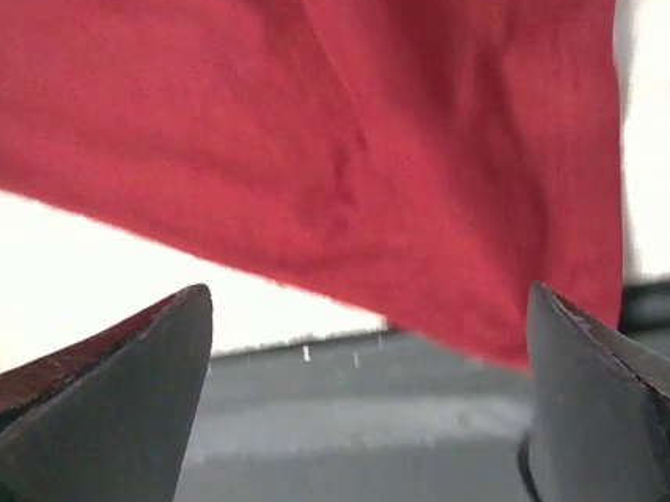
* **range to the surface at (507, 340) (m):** 0.249
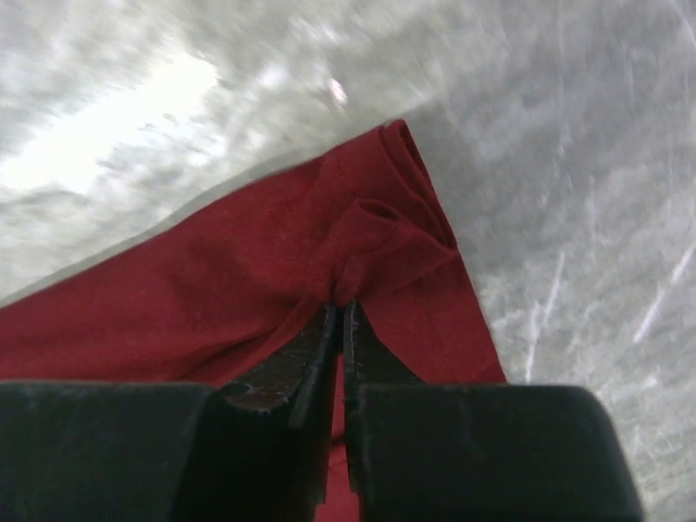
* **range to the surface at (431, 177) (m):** 0.144
